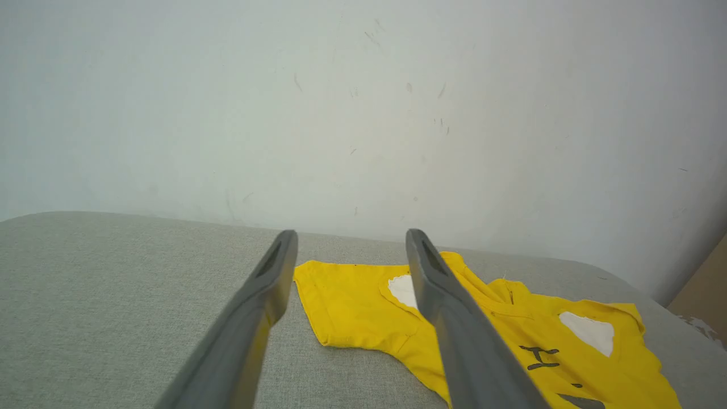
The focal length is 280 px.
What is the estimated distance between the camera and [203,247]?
365 millimetres

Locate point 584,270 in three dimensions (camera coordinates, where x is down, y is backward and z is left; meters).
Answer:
(0.138, -0.526, -0.427)

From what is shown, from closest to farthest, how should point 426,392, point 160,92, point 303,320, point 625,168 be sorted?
point 426,392
point 303,320
point 160,92
point 625,168

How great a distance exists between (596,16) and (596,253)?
0.58 m

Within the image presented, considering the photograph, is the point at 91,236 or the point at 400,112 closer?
the point at 91,236

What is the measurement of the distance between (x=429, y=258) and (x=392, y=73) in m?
0.49

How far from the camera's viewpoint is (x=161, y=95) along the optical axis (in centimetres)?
48.6

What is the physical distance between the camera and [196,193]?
0.56 meters

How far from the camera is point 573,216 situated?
2.245ft

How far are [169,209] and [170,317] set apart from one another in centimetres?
39.6

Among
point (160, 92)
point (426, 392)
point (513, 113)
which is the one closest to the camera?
point (426, 392)

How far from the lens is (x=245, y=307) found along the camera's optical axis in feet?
0.24

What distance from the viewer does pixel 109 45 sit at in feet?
1.46

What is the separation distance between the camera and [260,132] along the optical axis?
52.9cm

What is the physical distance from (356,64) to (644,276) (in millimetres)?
1017

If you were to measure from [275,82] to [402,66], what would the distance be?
0.23 m

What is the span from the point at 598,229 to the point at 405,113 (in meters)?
0.61

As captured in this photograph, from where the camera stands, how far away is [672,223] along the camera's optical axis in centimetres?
72.7

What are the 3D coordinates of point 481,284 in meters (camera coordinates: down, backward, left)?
(0.109, -0.351, -0.150)

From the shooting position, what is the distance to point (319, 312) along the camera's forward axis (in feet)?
0.93

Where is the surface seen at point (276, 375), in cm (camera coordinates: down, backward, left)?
(13.9, -21.8, 6.7)

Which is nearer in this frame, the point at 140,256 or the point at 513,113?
the point at 140,256

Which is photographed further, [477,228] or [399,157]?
[477,228]
